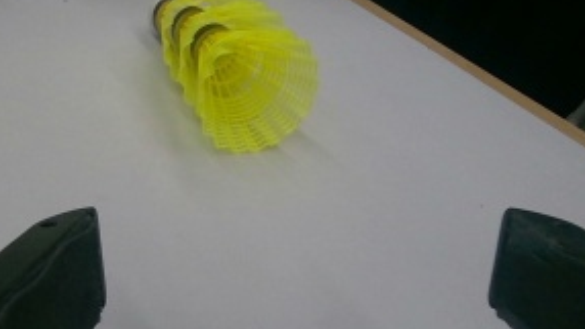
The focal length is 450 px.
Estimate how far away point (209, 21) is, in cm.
22.7
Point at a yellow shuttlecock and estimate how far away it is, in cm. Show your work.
Location: (240, 60)
Opposite edges: (184, 93), (292, 30)
Span in pixels = sqrt((292 - 184)^2 + (93 - 30)^2) = 125 px
Actual span ≈ 6.3 cm
Depth = focal length * actual span / span in pixels = 450 * 6.3 / 125 = 22.7 cm
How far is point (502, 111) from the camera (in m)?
0.36
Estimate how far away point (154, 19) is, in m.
0.28
